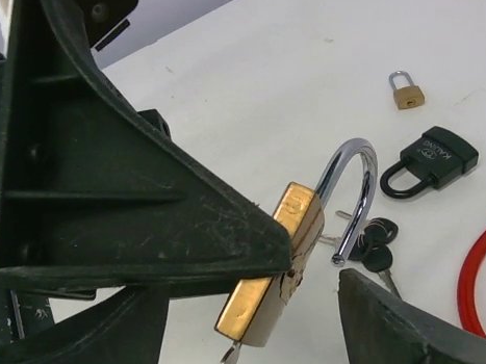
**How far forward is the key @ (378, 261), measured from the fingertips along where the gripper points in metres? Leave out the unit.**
0.122

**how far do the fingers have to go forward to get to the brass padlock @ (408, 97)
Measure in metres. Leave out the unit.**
0.335

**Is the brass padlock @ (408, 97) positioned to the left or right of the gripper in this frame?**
right

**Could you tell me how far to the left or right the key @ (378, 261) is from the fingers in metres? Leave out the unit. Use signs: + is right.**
0.106

